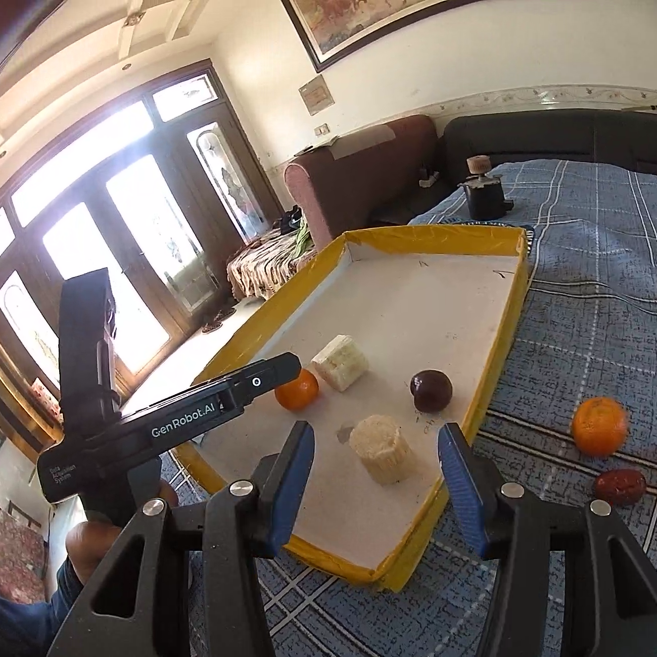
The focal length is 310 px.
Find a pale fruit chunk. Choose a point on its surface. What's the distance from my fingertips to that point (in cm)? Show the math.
Where the fingertips would meet: pixel (376, 434), depth ≈ 12.9 cm
Pale fruit chunk: pixel (341, 363), depth ≈ 22.2 cm
Ahead = object depth − fingertip depth = 22.2 − 12.9 = 9.3 cm
Right of the fingertips ≈ -2.5 cm
Down from the fingertips ≈ -2.6 cm
Distance = √(ahead² + right² + down²) = √(9.3² + (-2.5)² + (-2.6)²) = 10.0 cm
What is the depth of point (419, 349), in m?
0.248
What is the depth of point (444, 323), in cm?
26.1
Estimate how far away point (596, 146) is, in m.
0.855
